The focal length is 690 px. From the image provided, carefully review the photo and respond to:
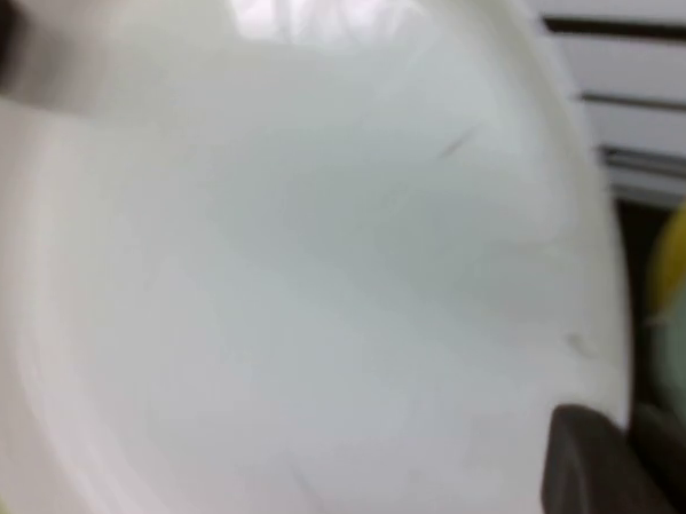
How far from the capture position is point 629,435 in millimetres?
104

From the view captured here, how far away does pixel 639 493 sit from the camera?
8.7 cm

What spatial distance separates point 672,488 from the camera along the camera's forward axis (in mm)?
94

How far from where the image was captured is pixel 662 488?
0.094 metres

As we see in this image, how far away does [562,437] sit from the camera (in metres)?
0.109

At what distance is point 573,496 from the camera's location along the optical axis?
0.100 metres

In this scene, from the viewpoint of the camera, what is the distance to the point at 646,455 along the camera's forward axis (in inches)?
3.96

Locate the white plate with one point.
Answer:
(313, 267)
